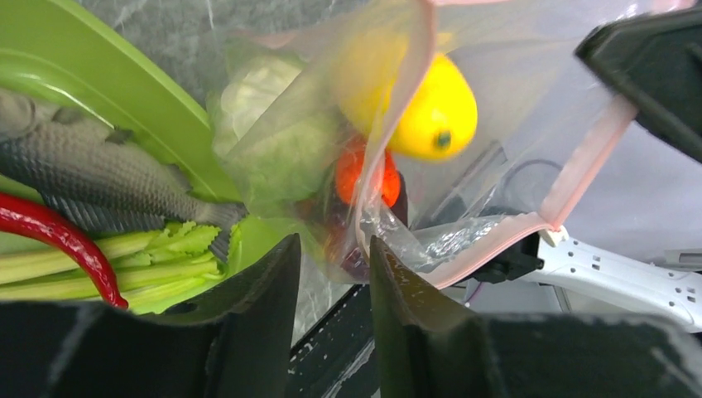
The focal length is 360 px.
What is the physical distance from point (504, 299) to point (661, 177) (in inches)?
12.25

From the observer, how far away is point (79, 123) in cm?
24.1

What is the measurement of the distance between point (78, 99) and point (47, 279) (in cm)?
13.3

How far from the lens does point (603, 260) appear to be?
0.41m

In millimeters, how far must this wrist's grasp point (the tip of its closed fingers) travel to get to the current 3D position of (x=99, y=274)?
182

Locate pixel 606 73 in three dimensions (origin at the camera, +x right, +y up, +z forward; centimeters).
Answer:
(9.9, 5.0, 13.7)

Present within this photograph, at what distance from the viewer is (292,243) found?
0.13 metres

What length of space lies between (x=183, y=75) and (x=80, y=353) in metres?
0.35

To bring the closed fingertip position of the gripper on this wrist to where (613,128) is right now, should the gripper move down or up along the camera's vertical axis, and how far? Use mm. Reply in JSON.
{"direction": "up", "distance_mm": 50}

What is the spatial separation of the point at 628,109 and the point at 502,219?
77mm

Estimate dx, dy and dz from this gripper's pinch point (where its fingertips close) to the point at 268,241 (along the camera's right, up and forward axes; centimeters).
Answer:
(-6.3, -1.7, 15.5)

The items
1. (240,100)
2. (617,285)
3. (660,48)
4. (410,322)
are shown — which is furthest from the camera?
(617,285)

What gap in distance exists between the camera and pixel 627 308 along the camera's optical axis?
1.363ft

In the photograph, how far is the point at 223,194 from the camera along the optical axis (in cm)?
31.6

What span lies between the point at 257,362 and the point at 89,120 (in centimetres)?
25.1

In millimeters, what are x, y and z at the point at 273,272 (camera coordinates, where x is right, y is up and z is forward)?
(-21, -20, 100)

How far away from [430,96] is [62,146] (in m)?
0.23

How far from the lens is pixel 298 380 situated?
0.37 metres

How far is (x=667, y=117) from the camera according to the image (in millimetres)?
143

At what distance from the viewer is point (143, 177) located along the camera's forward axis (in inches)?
10.34

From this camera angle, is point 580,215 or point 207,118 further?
point 580,215

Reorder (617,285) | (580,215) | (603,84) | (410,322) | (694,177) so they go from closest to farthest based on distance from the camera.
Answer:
(410,322) < (603,84) < (617,285) < (694,177) < (580,215)

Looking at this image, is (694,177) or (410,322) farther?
(694,177)

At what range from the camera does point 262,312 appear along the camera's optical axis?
83mm

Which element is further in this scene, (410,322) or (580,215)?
(580,215)

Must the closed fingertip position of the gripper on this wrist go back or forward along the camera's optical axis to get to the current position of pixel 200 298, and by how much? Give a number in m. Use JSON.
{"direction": "back", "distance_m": 0.068}

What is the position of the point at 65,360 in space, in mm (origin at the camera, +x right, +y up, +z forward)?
(-25, -14, 31)
